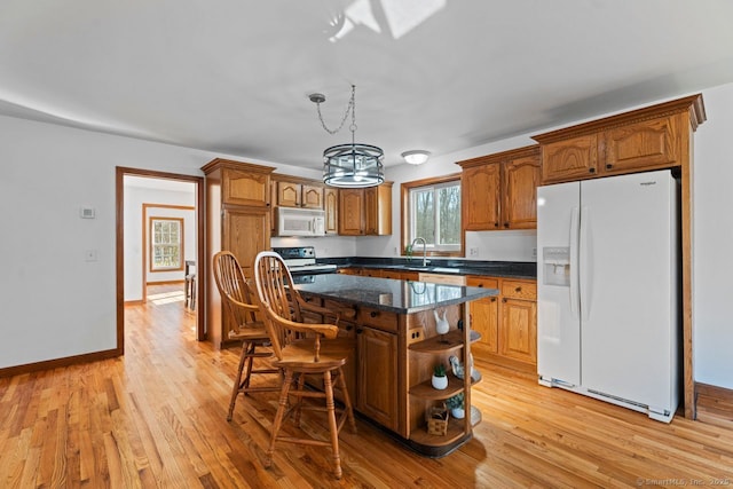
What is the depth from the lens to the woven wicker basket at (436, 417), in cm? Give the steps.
Opposite edges: (439, 403), (439, 436)
Real size across the view ≈ 18.4 cm
Apparent size = 436 − 403 = 33 px
Focal length ≈ 350 px
Depth = focal length × real size ÷ apparent size = 350 × 18.4 ÷ 33 = 195.2 cm
